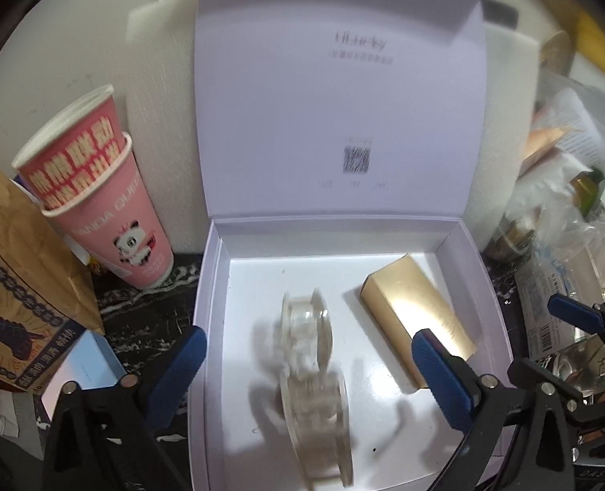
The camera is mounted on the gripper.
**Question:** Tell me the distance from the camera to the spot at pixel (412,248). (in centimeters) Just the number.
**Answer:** 23.1

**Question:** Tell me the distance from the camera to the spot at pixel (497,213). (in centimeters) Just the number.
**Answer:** 19.7

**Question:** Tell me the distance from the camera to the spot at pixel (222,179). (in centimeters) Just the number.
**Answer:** 17.1

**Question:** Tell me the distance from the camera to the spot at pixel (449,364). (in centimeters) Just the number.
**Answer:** 7.2

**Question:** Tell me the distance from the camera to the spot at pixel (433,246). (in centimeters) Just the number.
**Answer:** 23.1

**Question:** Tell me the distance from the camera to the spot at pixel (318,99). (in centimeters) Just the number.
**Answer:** 14.3

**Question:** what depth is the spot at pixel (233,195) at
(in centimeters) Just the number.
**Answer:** 17.9

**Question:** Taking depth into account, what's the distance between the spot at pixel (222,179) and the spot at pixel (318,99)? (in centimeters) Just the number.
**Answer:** 8.9

